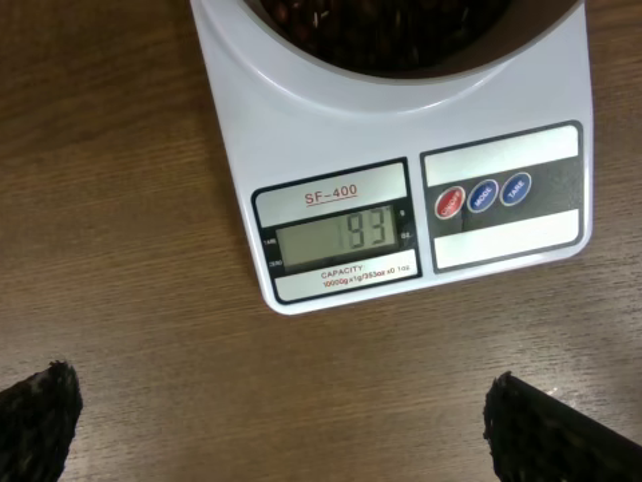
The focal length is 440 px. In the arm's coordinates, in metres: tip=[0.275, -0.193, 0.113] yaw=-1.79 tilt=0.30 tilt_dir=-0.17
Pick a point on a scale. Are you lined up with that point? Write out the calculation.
Scale: at (413, 181)
Going straight down, the gripper lands at: (292, 280)
Gap right in the picture ≈ 0.051 m
Gap up in the picture ≈ 0.046 m
Picture right, in the arm's axes = (cos(yaw), sin(yaw)) = (cos(-1.79), sin(-1.79)) = (-0.217, -0.976)
Picture up, in the arm's axes = (-sin(yaw), cos(yaw)) = (0.976, -0.217)
Move = gap right · picture right + gap up · picture up = 0.051 · (-0.217, -0.976) + 0.046 · (0.976, -0.217) = (0.034, -0.060) m
Goal = tip + move = (0.275, -0.193) + (0.034, -0.060) = (0.309, -0.253) m
Distance to move = √(0.034² + (-0.060)²) = 0.069 m
Lined up (within 0.02 m)? 0.069 ≥ 0.02, so no
